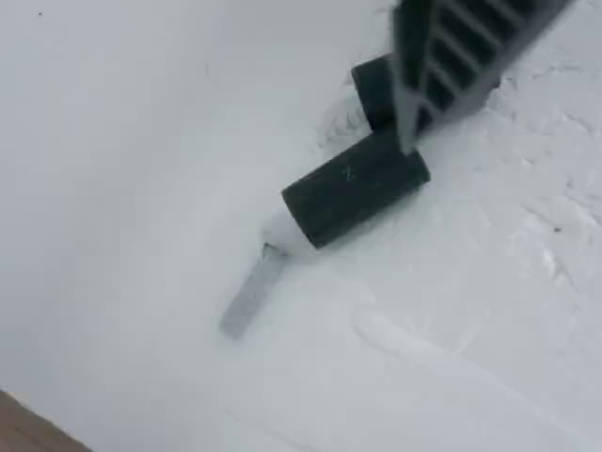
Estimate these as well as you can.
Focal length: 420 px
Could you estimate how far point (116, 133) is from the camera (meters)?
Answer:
0.173
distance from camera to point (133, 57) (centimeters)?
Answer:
17.1
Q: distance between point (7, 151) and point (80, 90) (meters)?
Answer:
0.039
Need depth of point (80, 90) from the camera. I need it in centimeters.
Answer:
17.2
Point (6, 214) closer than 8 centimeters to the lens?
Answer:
no
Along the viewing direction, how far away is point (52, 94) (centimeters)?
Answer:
17.2
